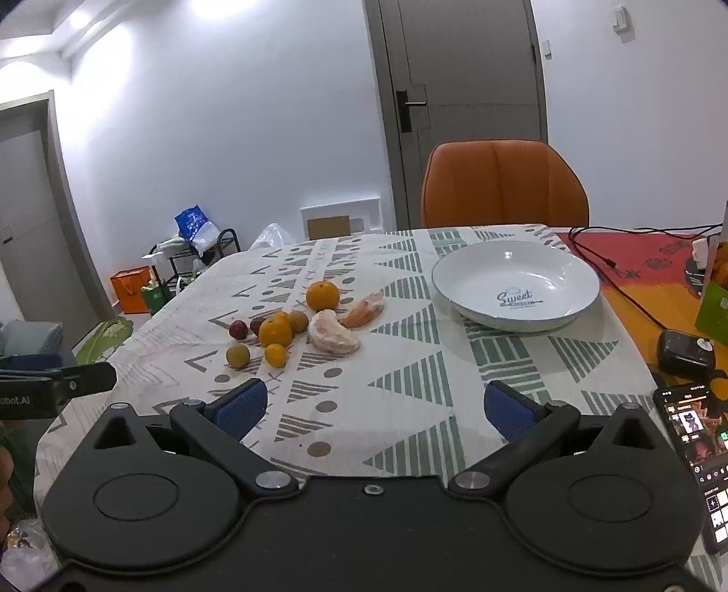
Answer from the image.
Check whether the distance from the camera to the empty white plate at (515, 285) exceeds 0.23 m.
a: Yes
b: No
a
which of the surface at (222, 96) and the orange chair at (503, 185) does the camera see from farther away
a: the surface at (222, 96)
b: the orange chair at (503, 185)
a
Guess how far the surface at (449, 33) is from the lens.
a: 0.642 m
b: 0.315 m
c: 0.154 m
d: 1.308 m
d
How far from the camera would you say the surface at (456, 159) is?
a: 1.758 m
b: 0.817 m
b
From where the camera is, is the red plum at (238, 329) the more distant one compared to the surface at (130, 241)?
a: Yes
b: No
b
Let me check the distance from the surface at (444, 230) to the green plum at (238, 355).
a: 0.845 m
b: 0.451 m
b
